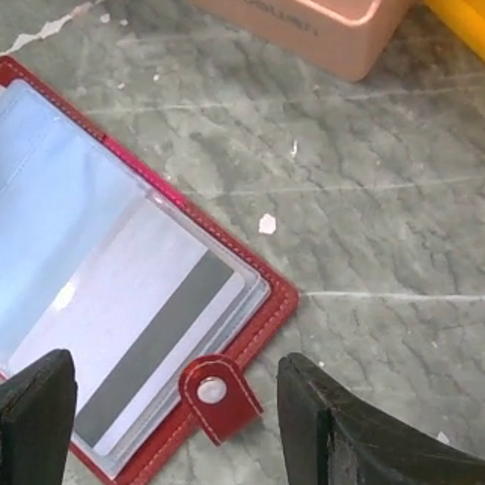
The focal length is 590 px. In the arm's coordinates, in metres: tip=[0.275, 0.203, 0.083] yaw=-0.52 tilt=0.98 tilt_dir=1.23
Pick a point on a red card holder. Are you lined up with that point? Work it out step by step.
Red card holder: pixel (225, 411)
Spot straight below the gripper: (237, 351)
Error right in the picture ≈ -0.003 m
Error up in the picture ≈ -0.021 m
Picture right, in the arm's axes = (cos(yaw), sin(yaw)) = (cos(-0.52), sin(-0.52)) = (0.868, -0.497)
Picture up, in the arm's axes = (-sin(yaw), cos(yaw)) = (0.497, 0.868)
Move = error right × picture right + error up × picture up = -0.003 × (0.868, -0.497) + (-0.021) × (0.497, 0.868) = (-0.013, -0.017) m
Target = tip + move = (0.275, 0.203) + (-0.013, -0.017) = (0.262, 0.186) m
Length of the move = √((-0.013)² + (-0.017)²) = 0.021 m
Lined up (within 0.02 m)? 0.021 ≥ 0.02, so no
